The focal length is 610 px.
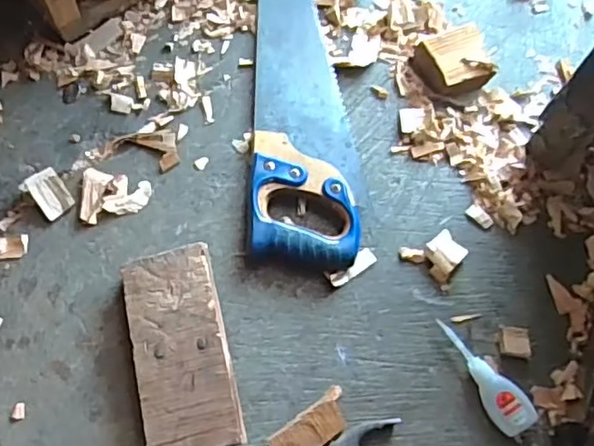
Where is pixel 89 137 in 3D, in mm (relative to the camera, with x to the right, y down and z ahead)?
(-218, -90, 622)

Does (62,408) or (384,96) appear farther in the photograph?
(384,96)

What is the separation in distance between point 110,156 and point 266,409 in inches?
11.51

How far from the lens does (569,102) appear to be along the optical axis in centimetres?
55.8

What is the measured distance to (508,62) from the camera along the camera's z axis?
0.685m

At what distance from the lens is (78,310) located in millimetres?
564

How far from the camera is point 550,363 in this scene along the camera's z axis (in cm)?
58.1

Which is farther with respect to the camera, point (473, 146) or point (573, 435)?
point (473, 146)

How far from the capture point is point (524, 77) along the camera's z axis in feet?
2.231

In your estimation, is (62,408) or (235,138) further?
(235,138)

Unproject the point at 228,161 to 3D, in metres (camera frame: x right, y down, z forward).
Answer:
(-0.071, -0.063, 0.625)

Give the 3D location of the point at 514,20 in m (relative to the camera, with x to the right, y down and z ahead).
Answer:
(0.247, -0.231, 0.703)

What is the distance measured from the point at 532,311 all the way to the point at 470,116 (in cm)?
20.4

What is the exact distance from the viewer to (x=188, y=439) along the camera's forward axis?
0.506 meters

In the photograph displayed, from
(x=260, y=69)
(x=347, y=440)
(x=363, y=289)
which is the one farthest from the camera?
(x=260, y=69)

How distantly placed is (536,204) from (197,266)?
0.341 meters

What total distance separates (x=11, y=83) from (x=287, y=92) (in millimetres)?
302

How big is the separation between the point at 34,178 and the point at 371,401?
380mm

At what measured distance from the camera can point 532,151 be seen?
0.631 meters

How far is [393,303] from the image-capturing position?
1.933 ft

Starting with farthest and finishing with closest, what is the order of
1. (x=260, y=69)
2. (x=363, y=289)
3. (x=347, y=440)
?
(x=260, y=69) → (x=363, y=289) → (x=347, y=440)

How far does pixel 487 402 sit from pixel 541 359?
69 mm

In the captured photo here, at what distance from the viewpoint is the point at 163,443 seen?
19.85 inches
